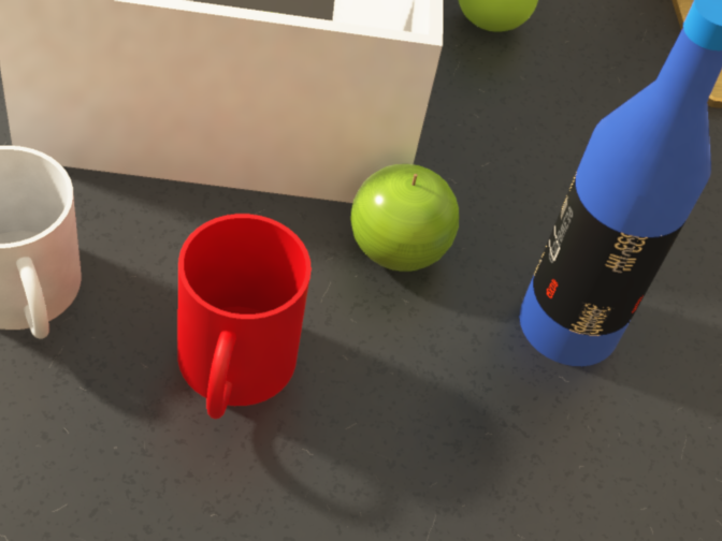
[request] How far away from the viewer does the bottle at <630, 198> sit (mm)?
[reply] 696 mm
[request] How far away from the viewer does pixel <80, 69> sit (mm)?
[reply] 807 mm
[request] How far away from the viewer does the mug at <9, 213> sit (mm)?
[reply] 823 mm
[request] How far away from the viewer does pixel <175, 199> sit (mm)?
[reply] 883 mm
